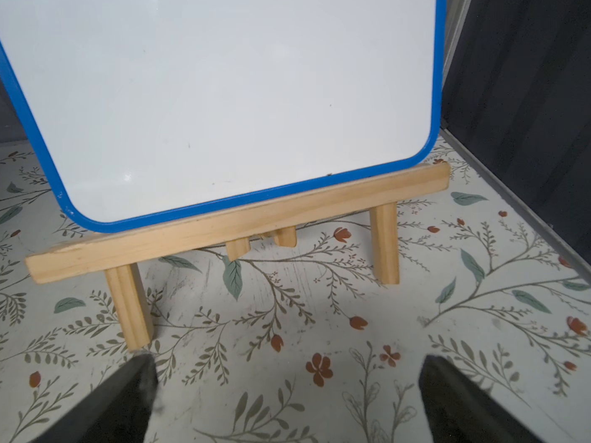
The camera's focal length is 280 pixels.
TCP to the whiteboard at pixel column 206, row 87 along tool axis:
8 centimetres.
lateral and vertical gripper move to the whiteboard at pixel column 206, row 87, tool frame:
Left by 4 centimetres, up by 8 centimetres.
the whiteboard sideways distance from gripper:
Left by 4 centimetres.
